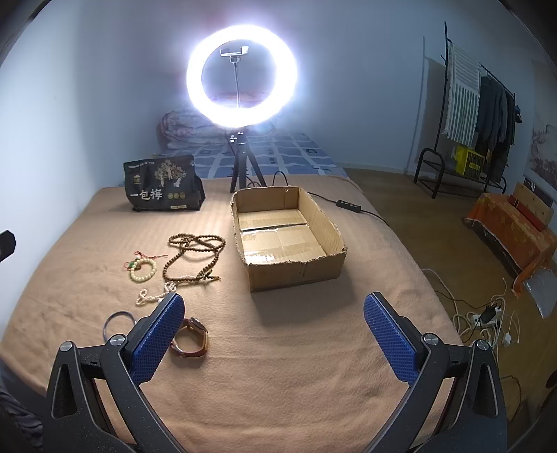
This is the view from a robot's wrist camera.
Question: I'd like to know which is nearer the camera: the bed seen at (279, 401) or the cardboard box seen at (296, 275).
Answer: bed

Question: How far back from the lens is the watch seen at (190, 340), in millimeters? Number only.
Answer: 260

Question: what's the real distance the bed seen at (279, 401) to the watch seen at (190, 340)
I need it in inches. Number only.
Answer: 5.8

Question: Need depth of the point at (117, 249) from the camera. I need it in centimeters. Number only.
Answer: 40.1

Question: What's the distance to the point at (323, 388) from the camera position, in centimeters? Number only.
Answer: 21.0

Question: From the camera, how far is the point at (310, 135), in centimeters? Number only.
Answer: 167.8

